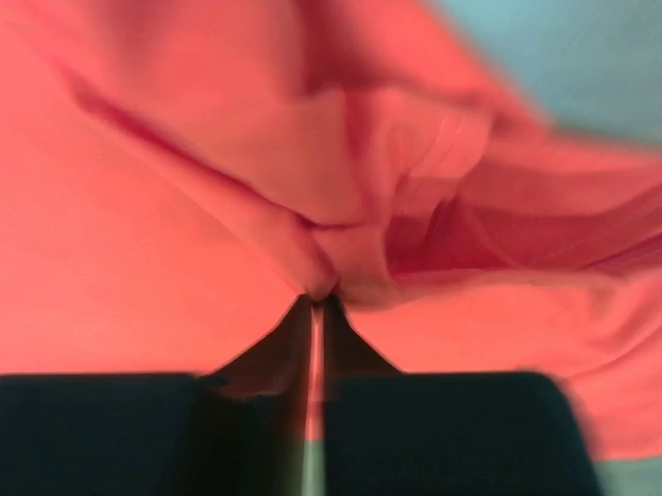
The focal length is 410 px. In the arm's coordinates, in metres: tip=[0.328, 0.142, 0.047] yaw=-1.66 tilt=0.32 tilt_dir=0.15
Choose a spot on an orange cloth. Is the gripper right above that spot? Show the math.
Orange cloth: at (154, 258)
Going straight down, the gripper lands at: (320, 285)
Offset right in the image ≈ -0.075 m
Offset up in the image ≈ -0.002 m
Image right, in the arm's axes = (cos(yaw), sin(yaw)) = (cos(-1.66), sin(-1.66)) = (-0.089, -0.996)
Image up, in the arm's axes = (-sin(yaw), cos(yaw)) = (0.996, -0.089)
Move = offset right × image right + offset up × image up = -0.075 × (-0.089, -0.996) + (-0.002) × (0.996, -0.089) = (0.005, 0.075) m
New position = tip + move = (0.328, 0.142) + (0.005, 0.075) = (0.333, 0.217) m
Length of the move = √(0.005² + 0.075²) = 0.075 m
Lined up (within 0.02 m)? 0.075 ≥ 0.02, so no
